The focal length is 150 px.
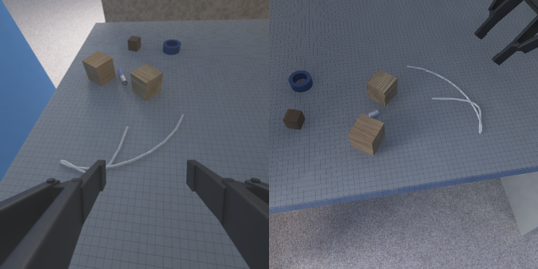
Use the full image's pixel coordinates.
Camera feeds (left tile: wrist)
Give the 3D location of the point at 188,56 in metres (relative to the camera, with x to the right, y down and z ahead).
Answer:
(0.149, -0.214, 0.407)

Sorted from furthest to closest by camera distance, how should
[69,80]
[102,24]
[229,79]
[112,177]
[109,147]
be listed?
[102,24]
[69,80]
[229,79]
[109,147]
[112,177]

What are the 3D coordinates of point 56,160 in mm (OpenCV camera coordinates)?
(-134, 45, 256)

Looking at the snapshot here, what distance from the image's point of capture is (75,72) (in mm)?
396

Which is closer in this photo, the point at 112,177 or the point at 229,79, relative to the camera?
the point at 112,177

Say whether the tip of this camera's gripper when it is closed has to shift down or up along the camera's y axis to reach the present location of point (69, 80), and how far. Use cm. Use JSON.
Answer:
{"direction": "up", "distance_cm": 17.4}

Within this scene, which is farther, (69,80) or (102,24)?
(102,24)

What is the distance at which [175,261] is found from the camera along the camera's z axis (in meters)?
0.174

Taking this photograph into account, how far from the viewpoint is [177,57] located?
0.407 m

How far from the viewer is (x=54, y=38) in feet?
7.336

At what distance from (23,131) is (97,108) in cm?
57.2

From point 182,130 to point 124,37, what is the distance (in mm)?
405

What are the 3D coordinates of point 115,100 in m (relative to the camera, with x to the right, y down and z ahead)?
(-0.043, -0.075, 0.329)

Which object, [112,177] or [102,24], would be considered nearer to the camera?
[112,177]

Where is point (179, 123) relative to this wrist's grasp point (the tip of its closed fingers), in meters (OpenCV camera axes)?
(0.075, -0.057, 0.138)

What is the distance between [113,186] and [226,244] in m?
0.160

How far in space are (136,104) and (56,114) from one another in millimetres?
172

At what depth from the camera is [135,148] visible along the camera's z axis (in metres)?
0.259

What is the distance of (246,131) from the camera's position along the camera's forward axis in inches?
10.47

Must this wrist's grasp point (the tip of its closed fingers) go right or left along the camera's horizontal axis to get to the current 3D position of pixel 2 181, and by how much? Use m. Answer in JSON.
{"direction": "left", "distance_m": 0.226}

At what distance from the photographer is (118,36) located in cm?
49.9

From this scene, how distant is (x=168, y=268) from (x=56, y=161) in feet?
0.722

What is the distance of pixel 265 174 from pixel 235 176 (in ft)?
0.143

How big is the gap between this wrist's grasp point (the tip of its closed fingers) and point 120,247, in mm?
117

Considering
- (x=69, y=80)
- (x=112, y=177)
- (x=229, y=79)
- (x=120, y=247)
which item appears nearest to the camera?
(x=120, y=247)

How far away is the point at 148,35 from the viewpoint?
1.609 feet

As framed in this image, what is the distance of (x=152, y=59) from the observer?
0.411 m
